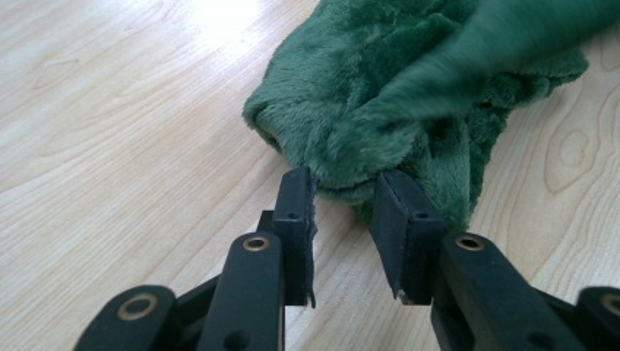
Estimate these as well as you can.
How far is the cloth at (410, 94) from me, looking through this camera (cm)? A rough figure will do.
about 12 cm
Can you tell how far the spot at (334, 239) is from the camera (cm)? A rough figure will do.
about 15 cm
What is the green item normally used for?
A soft, fluffy cloth like this is normally used for wiping, drying or covering things.
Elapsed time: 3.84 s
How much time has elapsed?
The elapsed time is 3.84 s.
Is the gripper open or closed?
Partly open
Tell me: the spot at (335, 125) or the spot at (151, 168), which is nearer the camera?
the spot at (335, 125)
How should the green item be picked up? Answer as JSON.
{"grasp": "pinch a raised fold between the fingers", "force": "gentle but firm", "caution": "lift slowly so it doesn't slip or snag"}
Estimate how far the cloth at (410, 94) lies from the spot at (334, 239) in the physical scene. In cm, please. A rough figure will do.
about 7 cm
